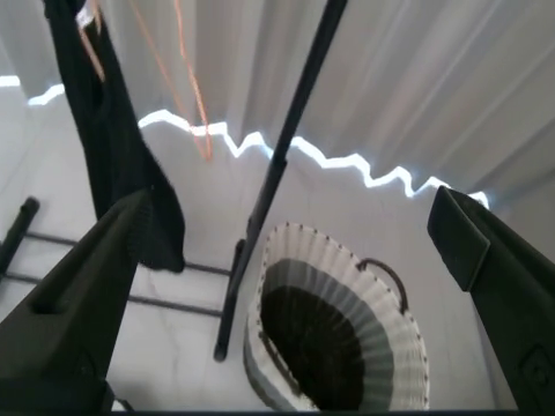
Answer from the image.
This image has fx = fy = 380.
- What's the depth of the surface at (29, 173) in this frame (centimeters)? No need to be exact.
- about 125 cm
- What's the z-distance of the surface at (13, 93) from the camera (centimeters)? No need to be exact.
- about 134 cm
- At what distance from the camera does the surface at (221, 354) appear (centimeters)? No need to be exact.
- about 110 cm
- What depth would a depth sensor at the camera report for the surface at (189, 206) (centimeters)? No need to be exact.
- about 133 cm
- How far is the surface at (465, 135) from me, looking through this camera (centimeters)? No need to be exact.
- about 122 cm
